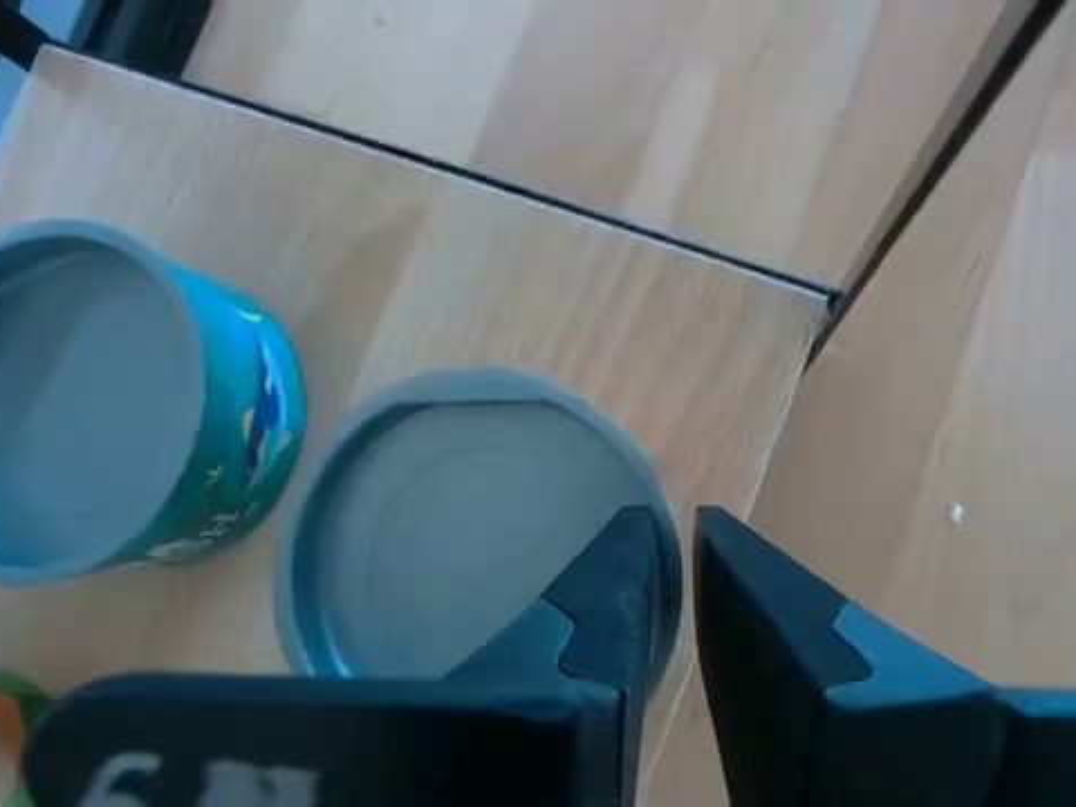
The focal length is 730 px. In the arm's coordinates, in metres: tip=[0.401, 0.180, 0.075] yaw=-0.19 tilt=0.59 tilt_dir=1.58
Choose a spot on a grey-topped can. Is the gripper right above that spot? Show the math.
Grey-topped can: pixel (438, 539)
Going straight down, the gripper lands at: (681, 555)
Offset right in the image ≈ -0.041 m
Offset up in the image ≈ 0.001 m
Image right, in the arm's axes = (cos(yaw), sin(yaw)) = (cos(-0.19), sin(-0.19)) = (0.982, -0.189)
Image up, in the arm's axes = (-sin(yaw), cos(yaw)) = (0.189, 0.982)
Move = offset right × image right + offset up × image up = -0.041 × (0.982, -0.189) + 0.001 × (0.189, 0.982) = (-0.040, 0.009) m
Goal = tip + move = (0.401, 0.180) + (-0.040, 0.009) = (0.361, 0.189) m
Length of the move = √((-0.040)² + 0.009²) = 0.041 m
Lined up (within 0.02 m)? 0.041 ≥ 0.02, so no
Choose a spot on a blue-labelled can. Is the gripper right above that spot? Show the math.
Blue-labelled can: pixel (79, 427)
Going straight down, the gripper lands at: (681, 555)
Offset right in the image ≈ -0.107 m
Offset up in the image ≈ 0.021 m
Image right, in the arm's axes = (cos(yaw), sin(yaw)) = (cos(-0.19), sin(-0.19)) = (0.982, -0.189)
Image up, in the arm's axes = (-sin(yaw), cos(yaw)) = (0.189, 0.982)
Move = offset right × image right + offset up × image up = -0.107 × (0.982, -0.189) + 0.021 × (0.189, 0.982) = (-0.101, 0.041) m
Goal = tip + move = (0.401, 0.180) + (-0.101, 0.041) = (0.300, 0.221) m
Length of the move = √((-0.101)² + 0.041²) = 0.109 m
Lined up (within 0.02 m)? 0.109 ≥ 0.02, so no
